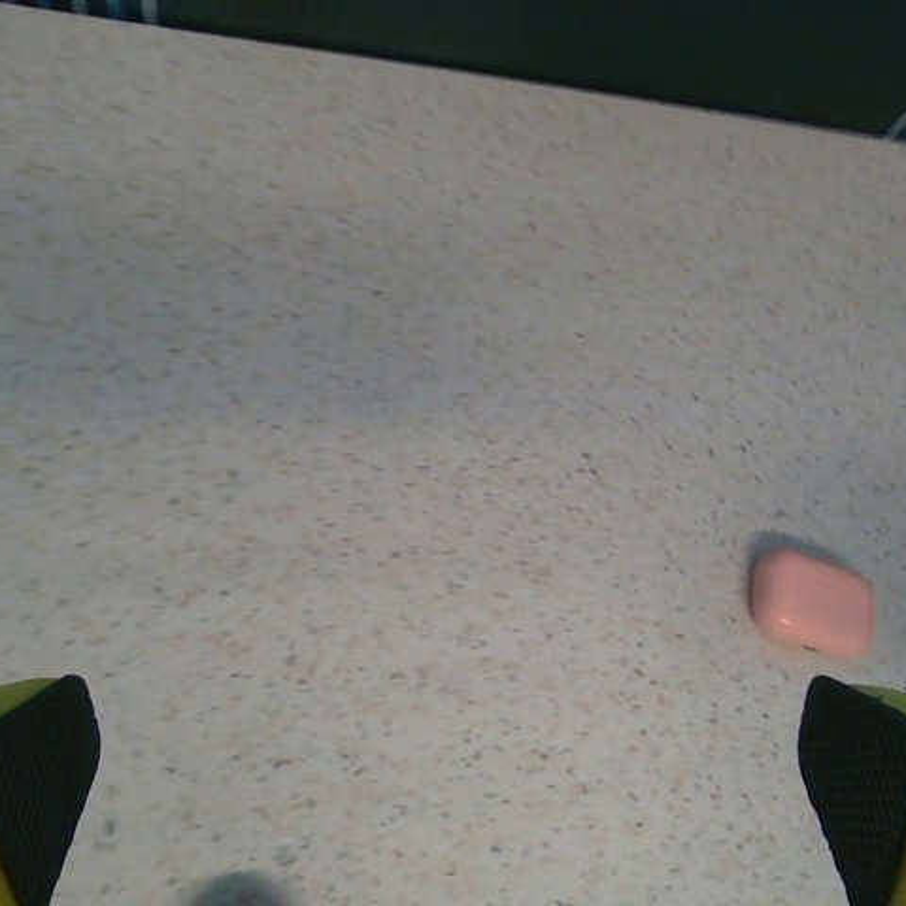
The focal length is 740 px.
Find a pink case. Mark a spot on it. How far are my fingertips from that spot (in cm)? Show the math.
Where the fingertips would meet: pixel (447, 721), depth ~ 9.3 cm
Pink case: pixel (808, 603), depth ~ 34.0 cm
Forward = object depth - fingertip depth = 34.0 - 9.3 = 24.7 cm
Right of the fingertips ~ 17.2 cm
Down from the fingertips ~ 3.6 cm
Total distance = sqrt(forward**2 + right**2 + down**2) = sqrt(24.7**2 + 17.2**2 + 3.6**2) = 30.3 cm
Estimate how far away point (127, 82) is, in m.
0.391
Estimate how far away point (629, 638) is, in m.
0.336
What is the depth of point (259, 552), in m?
0.313
